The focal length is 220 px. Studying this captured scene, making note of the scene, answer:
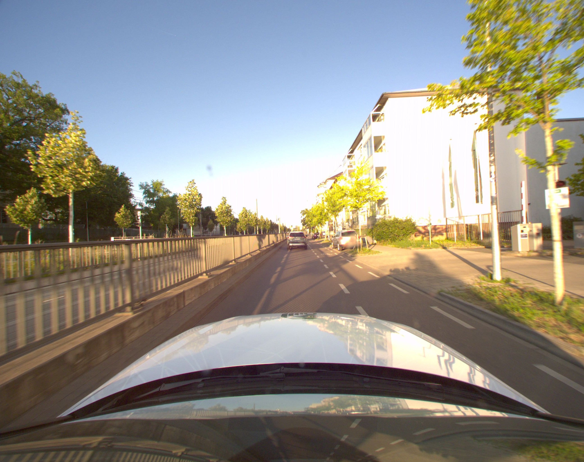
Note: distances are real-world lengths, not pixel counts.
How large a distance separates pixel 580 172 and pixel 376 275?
2558 cm

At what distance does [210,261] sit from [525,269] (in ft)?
30.7

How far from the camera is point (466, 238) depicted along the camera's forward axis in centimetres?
1773

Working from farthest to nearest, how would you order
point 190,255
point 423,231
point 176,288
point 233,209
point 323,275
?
point 233,209, point 423,231, point 323,275, point 190,255, point 176,288

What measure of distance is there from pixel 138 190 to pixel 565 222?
10012cm

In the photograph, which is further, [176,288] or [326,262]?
[326,262]

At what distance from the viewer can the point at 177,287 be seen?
4479 mm

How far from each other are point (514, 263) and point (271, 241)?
595 inches

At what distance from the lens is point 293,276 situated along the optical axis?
752cm

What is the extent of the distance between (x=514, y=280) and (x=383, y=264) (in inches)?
176

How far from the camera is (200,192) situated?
65.2 ft

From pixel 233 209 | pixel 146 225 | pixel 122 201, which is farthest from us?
pixel 146 225

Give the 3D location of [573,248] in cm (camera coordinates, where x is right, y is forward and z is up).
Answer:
(1207, 950, -82)

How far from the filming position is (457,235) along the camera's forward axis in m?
16.6

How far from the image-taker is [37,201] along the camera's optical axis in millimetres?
19267

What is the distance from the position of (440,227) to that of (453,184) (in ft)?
16.3

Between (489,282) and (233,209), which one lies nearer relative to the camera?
(489,282)

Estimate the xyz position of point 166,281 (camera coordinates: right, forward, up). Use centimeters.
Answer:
(-232, 393, -91)

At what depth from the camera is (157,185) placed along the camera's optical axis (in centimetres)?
7682

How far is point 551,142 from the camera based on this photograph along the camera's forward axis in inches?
134

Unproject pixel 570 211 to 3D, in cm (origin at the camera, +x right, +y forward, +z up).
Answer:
(2398, 1908, 160)

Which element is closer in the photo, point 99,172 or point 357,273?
point 357,273

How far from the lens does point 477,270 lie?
6.99 meters
